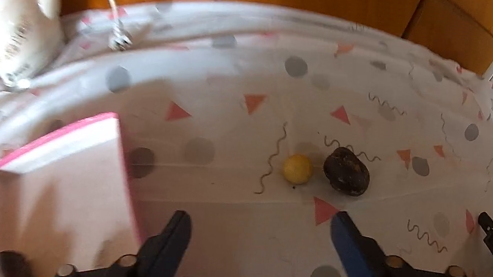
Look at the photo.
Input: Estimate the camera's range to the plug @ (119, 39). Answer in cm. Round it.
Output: 25 centimeters or so.
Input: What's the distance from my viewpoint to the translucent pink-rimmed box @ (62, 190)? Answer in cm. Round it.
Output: Maybe 15 centimeters.
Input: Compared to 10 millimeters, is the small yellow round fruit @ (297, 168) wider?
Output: Yep.
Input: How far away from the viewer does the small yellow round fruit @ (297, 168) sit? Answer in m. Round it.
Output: It's roughly 0.19 meters from the lens.
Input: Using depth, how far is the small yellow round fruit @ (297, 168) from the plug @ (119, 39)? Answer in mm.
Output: I'd say 284 millimeters.
